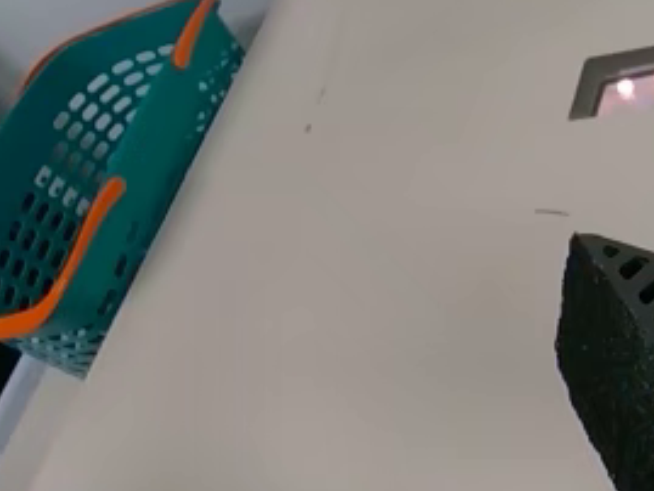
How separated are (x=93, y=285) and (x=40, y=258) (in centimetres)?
24.3

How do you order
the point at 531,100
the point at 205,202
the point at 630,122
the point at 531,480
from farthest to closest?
the point at 205,202 > the point at 531,100 > the point at 630,122 > the point at 531,480

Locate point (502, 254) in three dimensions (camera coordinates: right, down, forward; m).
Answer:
(0.104, 0.005, 0.574)

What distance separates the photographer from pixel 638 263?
0.11 metres

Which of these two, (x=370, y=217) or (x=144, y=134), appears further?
(x=144, y=134)

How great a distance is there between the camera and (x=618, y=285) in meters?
0.11

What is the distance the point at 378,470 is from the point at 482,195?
18.9 cm

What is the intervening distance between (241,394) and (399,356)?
4.88 inches

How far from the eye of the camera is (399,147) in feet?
2.25

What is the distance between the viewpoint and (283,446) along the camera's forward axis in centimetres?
59.1

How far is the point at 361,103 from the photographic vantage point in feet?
2.45

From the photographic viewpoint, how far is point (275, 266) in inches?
27.43

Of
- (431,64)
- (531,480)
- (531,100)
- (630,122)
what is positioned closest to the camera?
(531,480)

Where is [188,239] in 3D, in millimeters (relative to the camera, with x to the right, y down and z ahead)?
(-114, -5, 786)

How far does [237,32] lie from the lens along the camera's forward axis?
1124 mm

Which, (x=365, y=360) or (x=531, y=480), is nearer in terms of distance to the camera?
(x=531, y=480)

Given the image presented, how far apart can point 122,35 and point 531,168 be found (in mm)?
572

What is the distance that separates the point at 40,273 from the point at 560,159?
0.61m

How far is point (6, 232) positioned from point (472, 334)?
0.60 m

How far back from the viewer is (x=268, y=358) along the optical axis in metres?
0.65

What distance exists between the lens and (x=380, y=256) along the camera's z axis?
63.5 cm

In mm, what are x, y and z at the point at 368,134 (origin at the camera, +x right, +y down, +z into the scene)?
(30, -82, 719)

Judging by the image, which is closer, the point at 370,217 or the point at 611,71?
the point at 611,71
